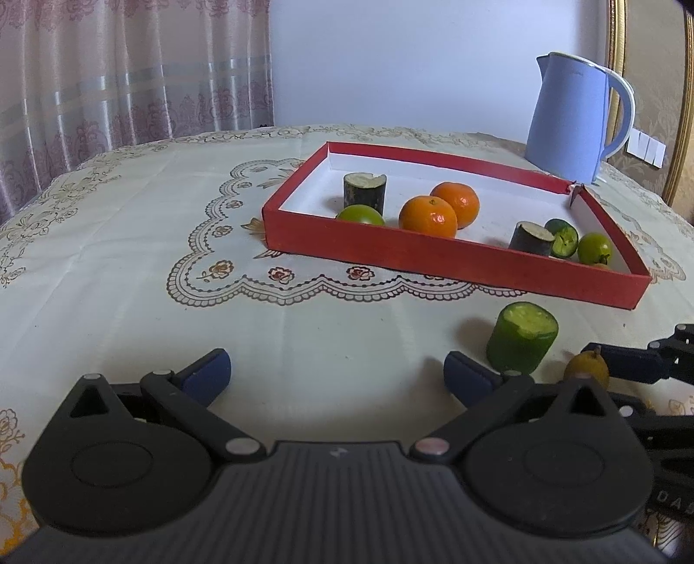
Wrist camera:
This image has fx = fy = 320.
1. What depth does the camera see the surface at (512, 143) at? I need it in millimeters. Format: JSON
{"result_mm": 594}
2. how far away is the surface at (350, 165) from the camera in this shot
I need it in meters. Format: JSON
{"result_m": 0.359}
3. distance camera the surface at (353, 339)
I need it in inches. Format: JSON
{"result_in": 6.7}
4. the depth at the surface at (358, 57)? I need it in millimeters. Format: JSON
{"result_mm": 964}
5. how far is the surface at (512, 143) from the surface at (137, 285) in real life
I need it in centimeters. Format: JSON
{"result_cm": 71.6}
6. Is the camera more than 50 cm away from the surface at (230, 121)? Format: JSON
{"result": true}
